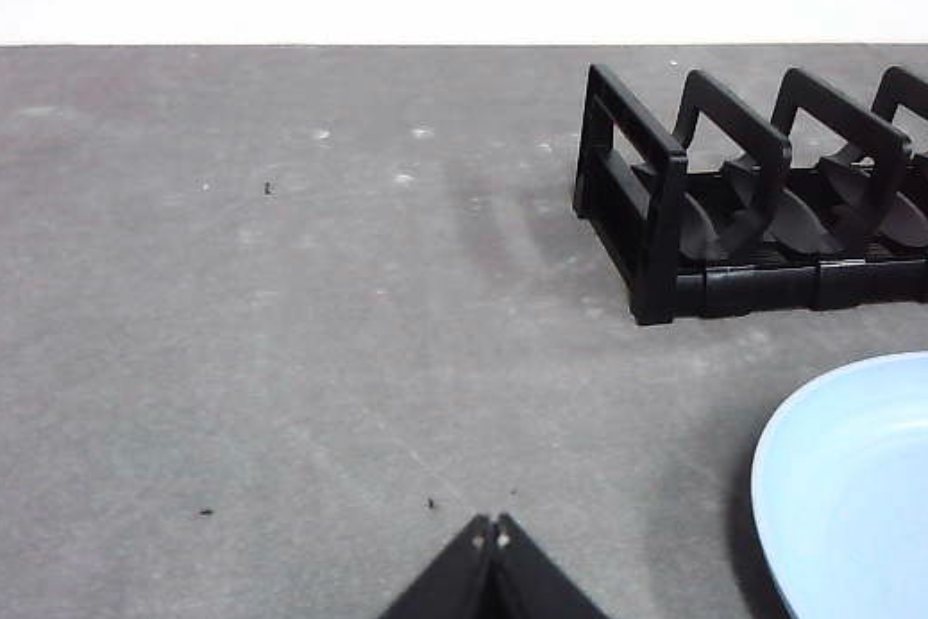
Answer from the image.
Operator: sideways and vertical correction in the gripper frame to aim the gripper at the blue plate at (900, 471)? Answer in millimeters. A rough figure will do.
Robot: 144 millimeters right, 60 millimeters down
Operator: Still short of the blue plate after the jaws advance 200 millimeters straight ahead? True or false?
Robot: false
